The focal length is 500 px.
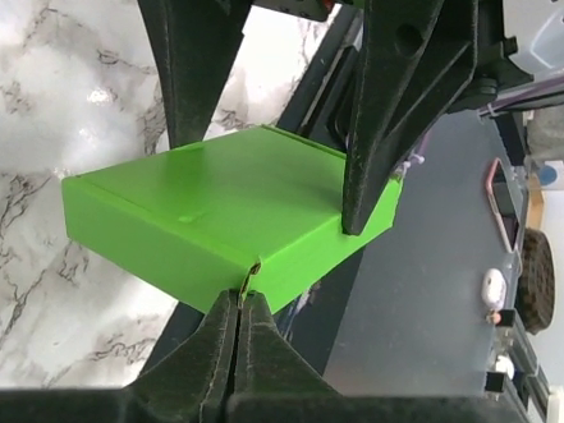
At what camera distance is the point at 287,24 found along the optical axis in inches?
16.51

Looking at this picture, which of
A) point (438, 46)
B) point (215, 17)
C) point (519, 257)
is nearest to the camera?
point (438, 46)

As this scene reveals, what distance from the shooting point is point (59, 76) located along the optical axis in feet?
0.838

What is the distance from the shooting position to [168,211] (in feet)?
0.531

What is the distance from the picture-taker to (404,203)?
56.0 centimetres

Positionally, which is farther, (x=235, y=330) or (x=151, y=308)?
(x=151, y=308)

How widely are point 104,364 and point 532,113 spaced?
3.183ft

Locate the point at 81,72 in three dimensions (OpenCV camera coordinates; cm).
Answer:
(-10.7, -7.4, 26.6)

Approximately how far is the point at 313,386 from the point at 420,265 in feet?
1.721

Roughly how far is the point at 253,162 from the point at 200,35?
5.5cm

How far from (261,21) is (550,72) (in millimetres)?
234

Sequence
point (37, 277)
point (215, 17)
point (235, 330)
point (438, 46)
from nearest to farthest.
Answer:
point (235, 330) → point (438, 46) → point (215, 17) → point (37, 277)

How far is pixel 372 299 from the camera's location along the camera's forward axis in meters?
0.486

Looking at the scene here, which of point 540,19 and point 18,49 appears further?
point 540,19

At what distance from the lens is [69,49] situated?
0.262 m

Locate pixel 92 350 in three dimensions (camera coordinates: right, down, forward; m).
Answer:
(-0.099, 0.073, 0.254)

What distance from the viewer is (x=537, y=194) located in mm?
2693

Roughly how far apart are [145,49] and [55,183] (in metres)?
0.103

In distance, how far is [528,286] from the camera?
1.537 m

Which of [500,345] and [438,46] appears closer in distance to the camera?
[438,46]

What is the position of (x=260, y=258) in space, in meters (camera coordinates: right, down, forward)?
(-0.006, 0.014, 0.145)

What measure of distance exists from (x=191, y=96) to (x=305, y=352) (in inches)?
9.80

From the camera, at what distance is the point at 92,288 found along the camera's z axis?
258 millimetres
